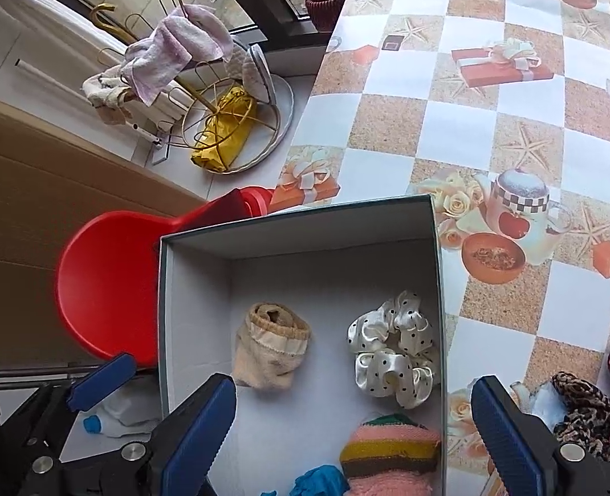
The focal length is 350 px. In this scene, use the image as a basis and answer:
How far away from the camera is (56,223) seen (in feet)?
2.247

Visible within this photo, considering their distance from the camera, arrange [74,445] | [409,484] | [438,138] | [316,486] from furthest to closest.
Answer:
1. [74,445]
2. [438,138]
3. [316,486]
4. [409,484]

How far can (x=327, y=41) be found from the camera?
2.929 ft

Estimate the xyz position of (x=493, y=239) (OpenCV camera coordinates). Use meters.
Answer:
(0.151, -0.010, 0.255)

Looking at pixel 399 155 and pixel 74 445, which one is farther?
pixel 74 445

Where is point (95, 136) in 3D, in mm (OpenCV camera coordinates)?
(-775, -421, 1081)

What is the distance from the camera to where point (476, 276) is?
0.839 ft

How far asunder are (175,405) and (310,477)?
127mm

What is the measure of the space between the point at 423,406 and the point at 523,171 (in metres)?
0.216

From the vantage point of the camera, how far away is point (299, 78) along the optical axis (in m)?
1.095

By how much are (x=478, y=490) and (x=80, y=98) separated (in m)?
1.385

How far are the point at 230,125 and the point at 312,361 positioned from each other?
932mm

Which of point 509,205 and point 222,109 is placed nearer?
point 509,205

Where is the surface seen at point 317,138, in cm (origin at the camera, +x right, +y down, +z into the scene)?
(1.0, -11.0, 34.3)

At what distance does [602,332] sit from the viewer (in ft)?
0.653

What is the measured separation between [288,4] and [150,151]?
80.7cm

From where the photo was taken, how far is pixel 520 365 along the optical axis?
22.5cm

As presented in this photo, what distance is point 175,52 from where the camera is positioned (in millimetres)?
640

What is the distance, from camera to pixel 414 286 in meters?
0.273

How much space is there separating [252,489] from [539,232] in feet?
1.187

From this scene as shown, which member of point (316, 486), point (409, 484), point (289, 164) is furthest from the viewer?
point (289, 164)

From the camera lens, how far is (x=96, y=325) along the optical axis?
56.6 cm

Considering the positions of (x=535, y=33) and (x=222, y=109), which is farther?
(x=222, y=109)
